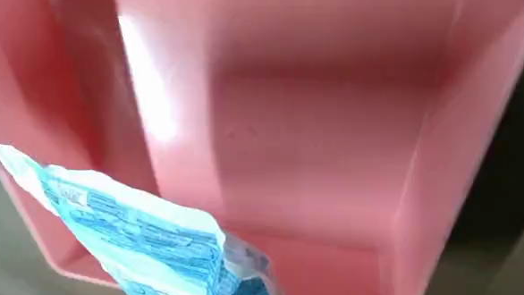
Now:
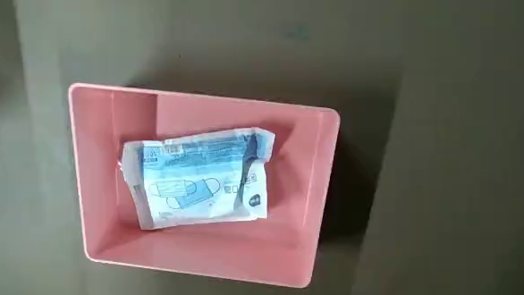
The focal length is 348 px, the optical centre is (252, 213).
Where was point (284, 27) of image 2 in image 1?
out of view
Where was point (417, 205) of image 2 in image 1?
out of view
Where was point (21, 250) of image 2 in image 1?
[22, 225]
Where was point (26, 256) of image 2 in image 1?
[30, 232]
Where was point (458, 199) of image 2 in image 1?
out of view
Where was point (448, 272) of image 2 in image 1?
out of view
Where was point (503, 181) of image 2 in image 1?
out of view
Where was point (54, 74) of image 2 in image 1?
out of view
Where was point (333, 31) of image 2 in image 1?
out of view
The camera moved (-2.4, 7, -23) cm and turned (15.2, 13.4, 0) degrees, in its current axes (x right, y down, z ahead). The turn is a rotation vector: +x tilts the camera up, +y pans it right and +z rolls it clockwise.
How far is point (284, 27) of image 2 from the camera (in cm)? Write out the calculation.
In image 1: out of view, so can't triangulate
Estimated depth ≈ 44.9 cm
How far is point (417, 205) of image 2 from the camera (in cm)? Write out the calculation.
In image 1: out of view, so can't triangulate
Estimated depth ≈ 52.3 cm
